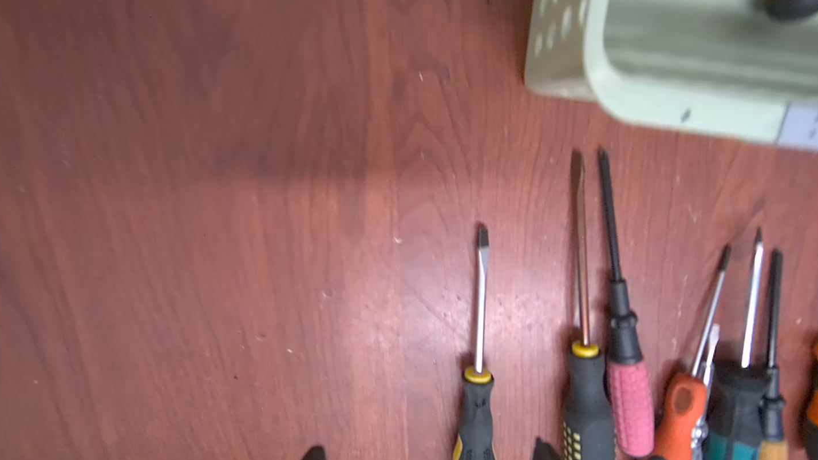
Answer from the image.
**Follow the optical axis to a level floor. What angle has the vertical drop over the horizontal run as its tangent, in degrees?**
77

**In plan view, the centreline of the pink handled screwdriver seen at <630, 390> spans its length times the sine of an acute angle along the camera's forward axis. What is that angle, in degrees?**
77

